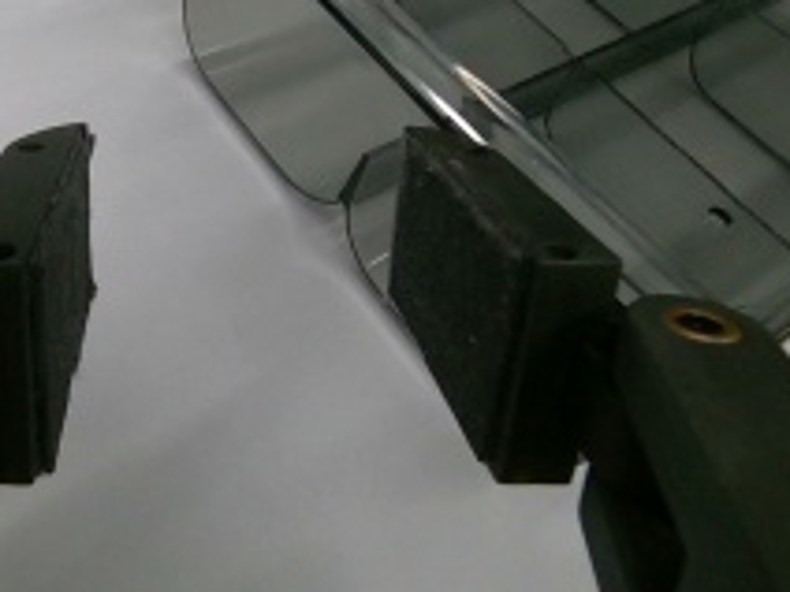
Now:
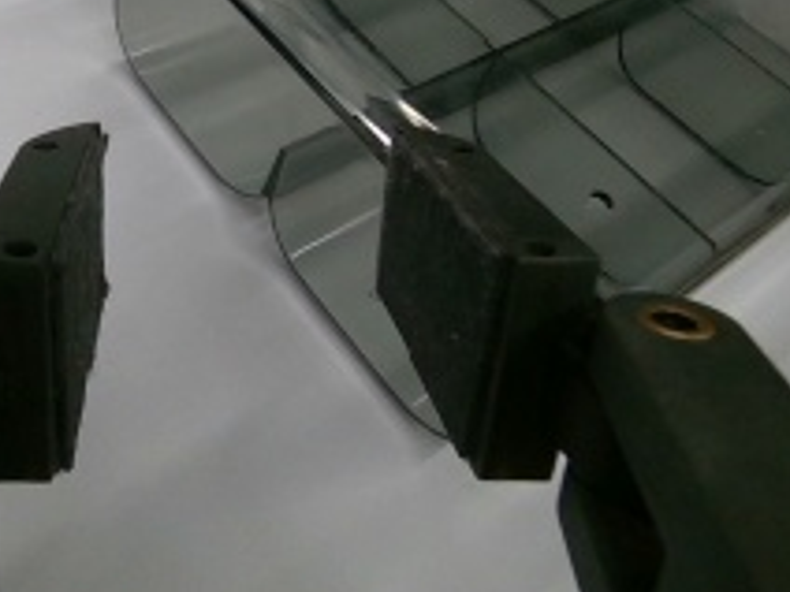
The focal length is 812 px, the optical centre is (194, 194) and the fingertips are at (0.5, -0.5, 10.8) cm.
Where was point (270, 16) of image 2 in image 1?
[356, 13]
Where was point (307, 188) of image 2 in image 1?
[387, 193]
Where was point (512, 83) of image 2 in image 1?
[592, 90]
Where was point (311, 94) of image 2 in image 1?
[401, 95]
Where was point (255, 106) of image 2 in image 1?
[328, 108]
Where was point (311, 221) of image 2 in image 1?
[385, 228]
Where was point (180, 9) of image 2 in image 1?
[256, 6]
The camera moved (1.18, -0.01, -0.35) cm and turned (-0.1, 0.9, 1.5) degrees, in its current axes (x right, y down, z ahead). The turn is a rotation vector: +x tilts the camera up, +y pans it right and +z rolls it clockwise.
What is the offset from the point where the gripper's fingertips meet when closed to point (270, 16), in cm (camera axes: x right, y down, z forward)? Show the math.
Same point in image 1: (356, 13)
Lens distortion: small
Without the rotation = (356, 13) rotated by (0.1, -0.9, -1.5) degrees = (338, 8)
Disparity in x = 338 - 270 = 68 px
Pixels from centre = 338 - 194 = 144 px
Depth = (focal length × move right - pixels from centre × move ahead) / disparity = (812 × 1.18 - 144 × (-0.35)) / 68 = (958.16 - (-50.4)) / 68 = 1008.56 / 68 = 14.8 cm
Right of the camera = (x - centre x) × depth / focal length = (270 - 194) × 14.8 / 812 = 1.4 cm
Down from the camera = (y - centre y) × depth / focal length = (16 - 194) × 14.8 / 812 = -3.2 cm
Offset = (right, down, depth) - fingertips = (1.4, -3.2, 14.8) - (0.5, -0.5, 10.8) = (0.9, -2.7, 4.0) cm
Is that point where the fingertips would close? no
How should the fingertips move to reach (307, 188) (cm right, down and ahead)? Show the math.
Same point in image 1: (387, 193)
Lens distortion: small
Without the rotation = (387, 193) rotated by (0.1, -0.9, -1.5) degrees = (373, 187)
Disparity in x = 373 - 307 = 66 px
Pixels from centre = 373 - 194 = 179 px
Depth = (focal length × move right - pixels from centre × move ahead) / disparity = (812 × 1.18 - 179 × (-0.35)) / 66 = (958.16 - (-62.65)) / 66 = 1020.81 / 66 = 15.5 cm
Right of the camera = (x - centre x) × depth / focal length = (307 - 194) × 15.5 / 812 = 2.2 cm
Down from the camera = (y - centre y) × depth / focal length = (188 - 194) × 15.5 / 812 = -0.1 cm
Offset = (right, down, depth) - fingertips = (2.2, -0.1, 15.5) - (0.5, -0.5, 10.8) = (1.7, 0.4, 4.7) cm
Is that point where the fingertips would close? no
